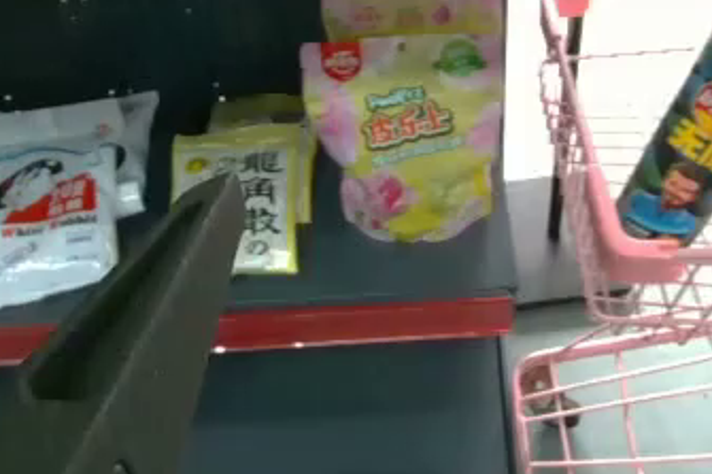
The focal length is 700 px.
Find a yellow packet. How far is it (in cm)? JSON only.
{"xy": [402, 92], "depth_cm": 59.1}
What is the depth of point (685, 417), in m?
1.092
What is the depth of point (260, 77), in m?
0.793
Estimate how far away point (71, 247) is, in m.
0.655
